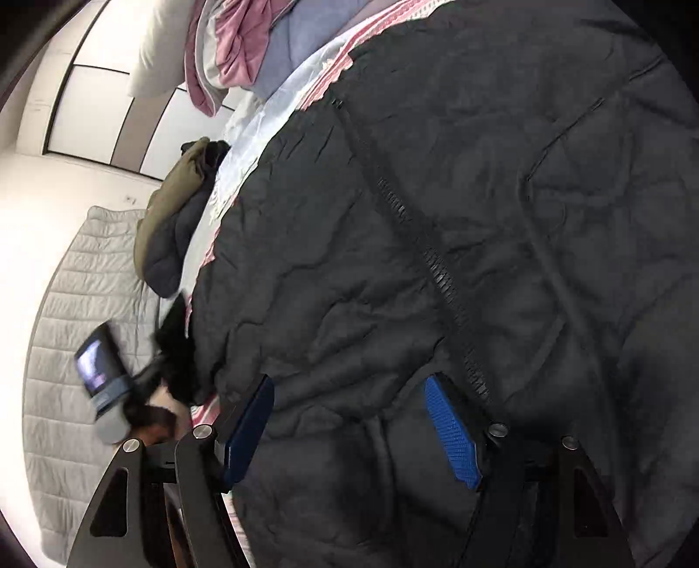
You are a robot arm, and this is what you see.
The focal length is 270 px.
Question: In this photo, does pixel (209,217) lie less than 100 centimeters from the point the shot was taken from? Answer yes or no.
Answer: yes

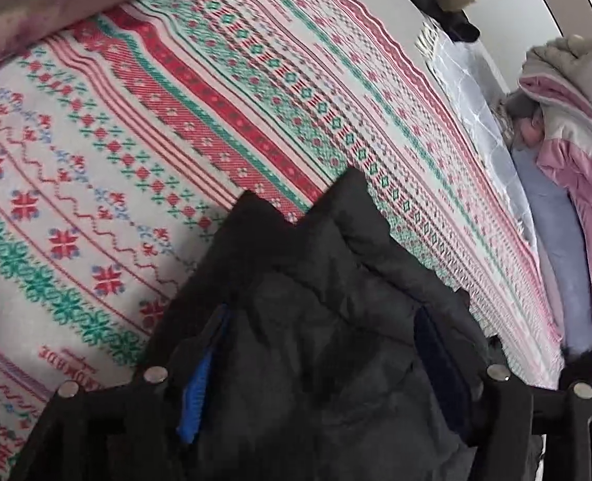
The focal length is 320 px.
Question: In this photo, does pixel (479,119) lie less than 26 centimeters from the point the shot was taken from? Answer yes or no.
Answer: no

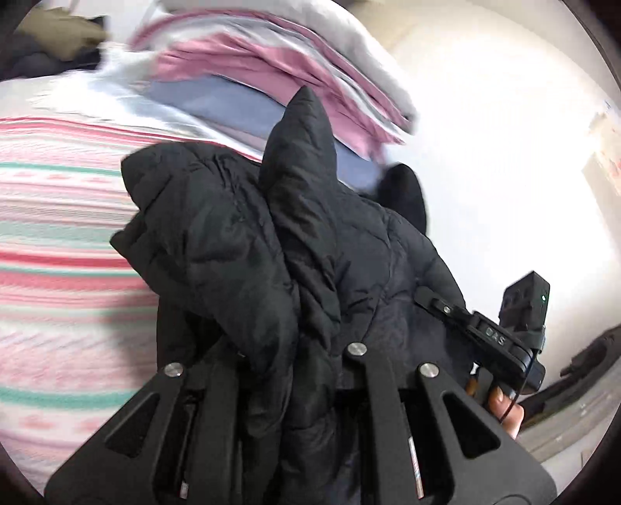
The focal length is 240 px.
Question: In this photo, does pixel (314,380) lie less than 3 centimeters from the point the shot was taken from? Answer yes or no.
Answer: no

